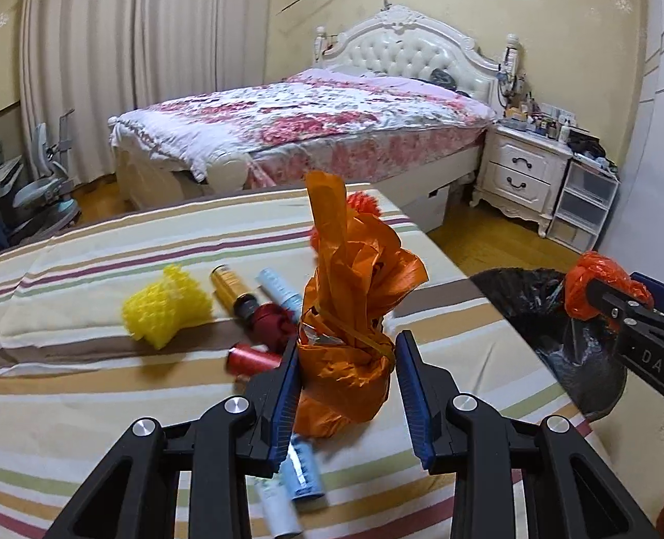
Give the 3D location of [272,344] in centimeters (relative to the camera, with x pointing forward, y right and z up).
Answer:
(20.4, -4.0, -5.0)

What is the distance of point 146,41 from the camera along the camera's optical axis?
5.925ft

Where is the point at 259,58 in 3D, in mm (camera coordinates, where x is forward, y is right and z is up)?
(2728, -795, 2193)

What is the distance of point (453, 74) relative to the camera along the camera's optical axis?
71.94 inches

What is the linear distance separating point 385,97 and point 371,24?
1283mm

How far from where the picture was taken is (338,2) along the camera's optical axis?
2190 mm

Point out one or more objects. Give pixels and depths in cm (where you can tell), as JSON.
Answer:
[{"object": "gold can", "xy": [231, 290], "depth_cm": 25.0}, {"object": "yellow foam net", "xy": [167, 307]}, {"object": "tied orange plastic bag", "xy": [350, 312], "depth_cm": 10.3}, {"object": "desk chair", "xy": [46, 186]}, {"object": "striped table", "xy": [60, 409]}]

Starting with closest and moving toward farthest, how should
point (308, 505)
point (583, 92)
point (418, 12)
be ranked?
point (308, 505) < point (583, 92) < point (418, 12)

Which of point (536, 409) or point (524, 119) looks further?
point (524, 119)

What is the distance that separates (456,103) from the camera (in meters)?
1.416

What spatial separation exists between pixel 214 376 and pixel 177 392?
0.100 ft

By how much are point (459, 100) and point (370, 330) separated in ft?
6.003

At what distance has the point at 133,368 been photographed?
0.204m

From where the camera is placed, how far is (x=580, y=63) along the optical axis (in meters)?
1.225

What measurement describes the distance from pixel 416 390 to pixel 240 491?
5.3 cm

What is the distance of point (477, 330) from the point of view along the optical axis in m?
0.240

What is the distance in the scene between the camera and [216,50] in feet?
7.694

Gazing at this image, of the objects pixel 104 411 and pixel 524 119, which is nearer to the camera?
pixel 104 411
